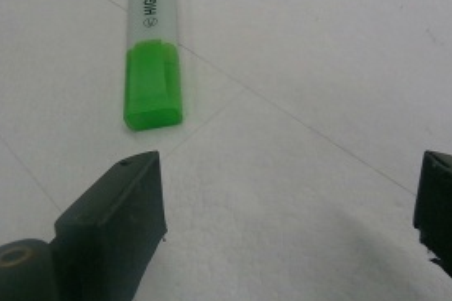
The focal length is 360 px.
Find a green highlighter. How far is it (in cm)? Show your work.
Location: (152, 69)
Endpoints: (129, 43), (176, 43)
Size in the image = 176 - 129 = 47 px
Physical size ~ 2.2 cm
Distance = focal length * physical size / size in the image = 360 * 2.2 / 47 = 16.9 cm
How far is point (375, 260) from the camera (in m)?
0.12
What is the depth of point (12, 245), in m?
0.06
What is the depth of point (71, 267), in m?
0.07
